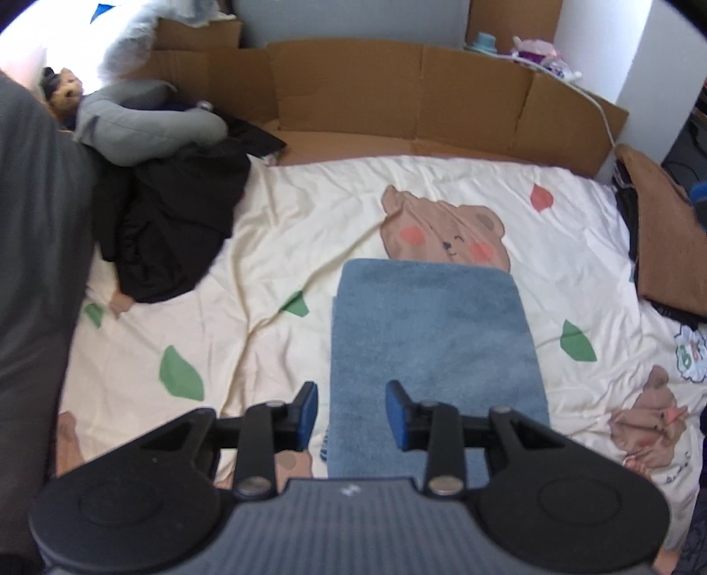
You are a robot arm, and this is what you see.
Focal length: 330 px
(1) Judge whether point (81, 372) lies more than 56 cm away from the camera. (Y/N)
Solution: N
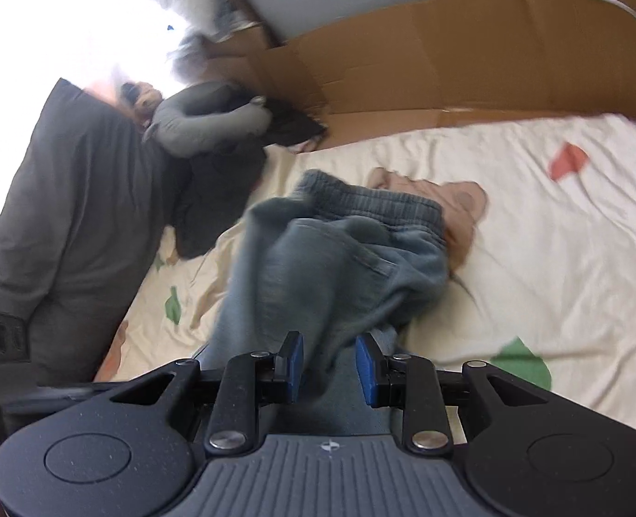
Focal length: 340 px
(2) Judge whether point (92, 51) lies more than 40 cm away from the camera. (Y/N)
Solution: Y
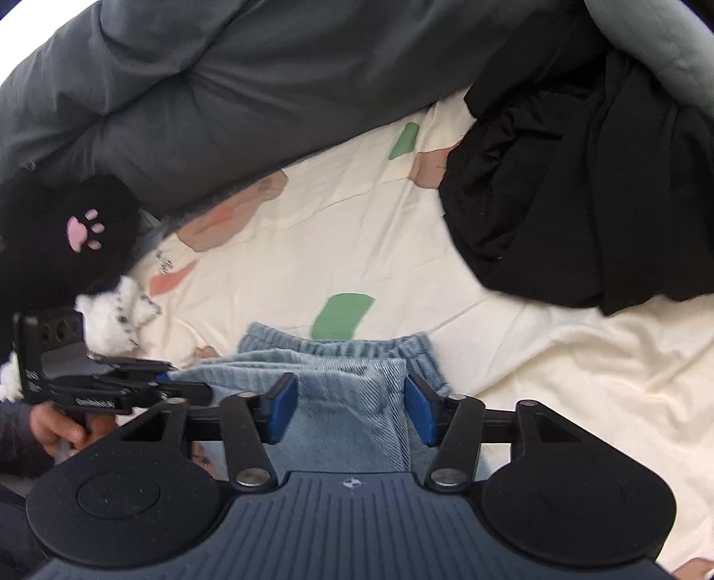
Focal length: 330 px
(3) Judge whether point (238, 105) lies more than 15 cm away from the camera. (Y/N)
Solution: Y
